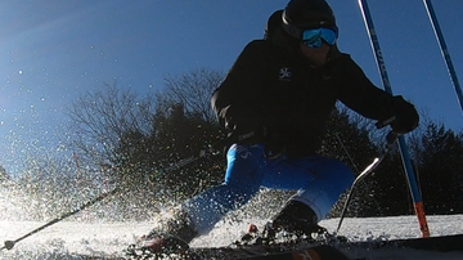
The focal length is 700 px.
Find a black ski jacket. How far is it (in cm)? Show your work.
Position in the image: (293, 94)
Endpoints: (211, 97), (399, 97)
Size in pixels = 399 − 211 = 188 px
Actual size ≈ 86.6 cm
Depth = focal length × actual size / size in pixels = 700 × 86.6 / 188 = 322.4 cm
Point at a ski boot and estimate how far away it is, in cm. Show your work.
Position in the image: (287, 227)
Endpoints: (239, 241), (318, 218)
Size in pixels = √((318 − 239)² + (241 − 218)²) = 82 px
Actual size ≈ 33.8 cm
Depth = focal length × actual size / size in pixels = 700 × 33.8 / 82 = 288.5 cm
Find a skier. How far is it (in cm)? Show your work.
Position in the image: (283, 125)
Endpoints: (178, 251), (337, 30)
Size in pixels = √((337 − 178)² + (251 − 30)²) = 272 px
Actual size ≈ 124.4 cm
Depth = focal length × actual size / size in pixels = 700 × 124.4 / 272 = 320.1 cm
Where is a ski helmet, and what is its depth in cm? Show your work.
Position in the image: (308, 16)
Endpoints: (282, 17), (333, 14)
Size in pixels = √((333 − 282)² + (17 − 14)²) = 51 px
Actual size ≈ 23.1 cm
Depth = focal length × actual size / size in pixels = 700 × 23.1 / 51 = 317.1 cm
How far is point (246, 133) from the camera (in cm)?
298.2
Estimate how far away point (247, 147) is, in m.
3.005
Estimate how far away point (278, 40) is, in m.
3.232
